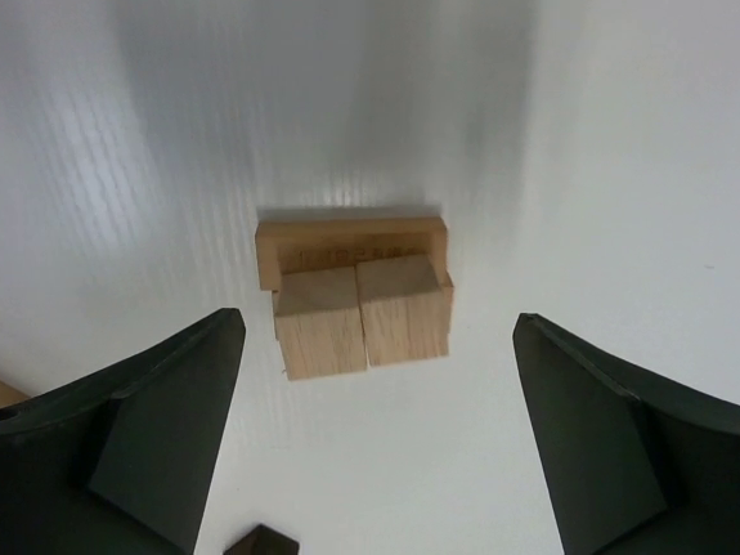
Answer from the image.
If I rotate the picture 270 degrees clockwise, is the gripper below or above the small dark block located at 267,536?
Above

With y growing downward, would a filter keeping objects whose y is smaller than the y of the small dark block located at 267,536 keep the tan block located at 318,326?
Yes

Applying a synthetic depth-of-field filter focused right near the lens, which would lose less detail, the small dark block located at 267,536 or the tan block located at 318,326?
The tan block

